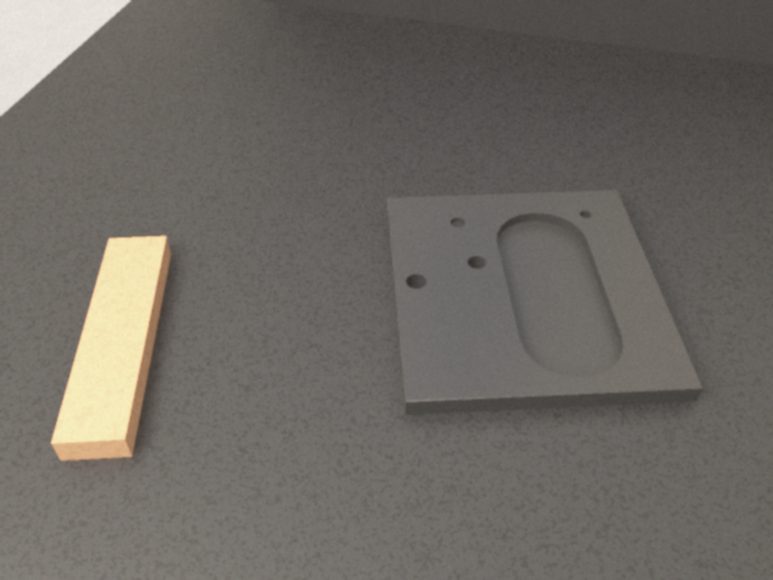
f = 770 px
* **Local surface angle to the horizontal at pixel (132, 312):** 0 deg
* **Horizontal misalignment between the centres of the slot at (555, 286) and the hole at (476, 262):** 4.6 centimetres
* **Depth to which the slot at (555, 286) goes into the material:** 0.6 centimetres
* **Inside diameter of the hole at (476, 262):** 1.1 centimetres
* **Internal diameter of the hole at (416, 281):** 1.2 centimetres
